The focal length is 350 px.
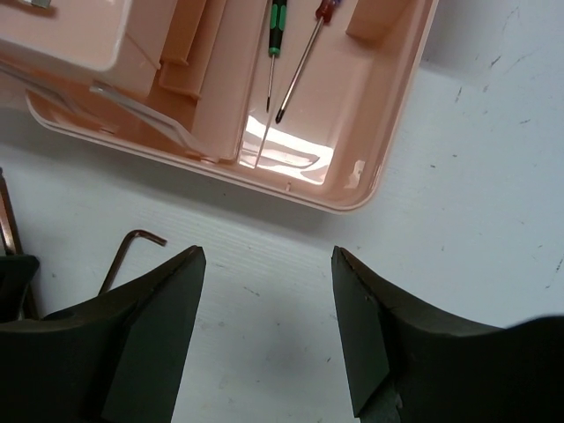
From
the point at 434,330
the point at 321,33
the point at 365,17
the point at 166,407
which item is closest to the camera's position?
the point at 434,330

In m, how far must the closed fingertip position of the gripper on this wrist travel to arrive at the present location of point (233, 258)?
0.163

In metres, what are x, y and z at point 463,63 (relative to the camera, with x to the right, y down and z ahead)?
(0.164, -0.138, 0.308)

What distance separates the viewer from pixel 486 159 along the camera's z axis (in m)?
0.308

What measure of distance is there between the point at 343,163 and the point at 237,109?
10.1 centimetres

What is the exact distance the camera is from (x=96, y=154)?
1.009 feet

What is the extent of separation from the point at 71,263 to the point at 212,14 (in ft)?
0.819

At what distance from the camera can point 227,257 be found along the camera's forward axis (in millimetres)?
307

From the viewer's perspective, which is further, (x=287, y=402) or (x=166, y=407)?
(x=287, y=402)

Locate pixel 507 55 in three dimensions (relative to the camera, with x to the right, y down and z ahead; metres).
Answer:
(0.203, -0.146, 0.308)

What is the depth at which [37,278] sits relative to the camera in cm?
30.7

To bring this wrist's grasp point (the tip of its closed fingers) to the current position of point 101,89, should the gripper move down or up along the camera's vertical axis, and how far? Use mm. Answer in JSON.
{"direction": "up", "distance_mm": 76}

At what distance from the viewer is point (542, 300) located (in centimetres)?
30.8

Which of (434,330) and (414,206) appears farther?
(414,206)

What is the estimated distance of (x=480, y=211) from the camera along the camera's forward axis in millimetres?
307

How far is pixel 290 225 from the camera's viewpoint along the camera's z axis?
0.307 metres

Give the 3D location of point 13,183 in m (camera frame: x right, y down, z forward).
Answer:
(-0.242, -0.030, 0.308)

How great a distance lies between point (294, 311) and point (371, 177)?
0.504ft

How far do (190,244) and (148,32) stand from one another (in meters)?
0.185

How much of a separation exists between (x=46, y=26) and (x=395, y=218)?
27.4 centimetres

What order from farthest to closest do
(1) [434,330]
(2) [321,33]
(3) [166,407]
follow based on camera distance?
(2) [321,33] → (3) [166,407] → (1) [434,330]

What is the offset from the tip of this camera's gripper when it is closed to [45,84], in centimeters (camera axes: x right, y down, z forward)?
(-11.9, -8.7, 3.1)

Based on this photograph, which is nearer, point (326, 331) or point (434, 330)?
point (434, 330)

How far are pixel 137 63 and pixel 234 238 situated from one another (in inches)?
6.89

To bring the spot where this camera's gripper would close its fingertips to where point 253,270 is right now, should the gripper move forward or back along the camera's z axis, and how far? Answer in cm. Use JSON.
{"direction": "forward", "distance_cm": 15.8}

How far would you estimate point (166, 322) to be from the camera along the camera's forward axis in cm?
10.4

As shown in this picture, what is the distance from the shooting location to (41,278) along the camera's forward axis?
1.008 ft
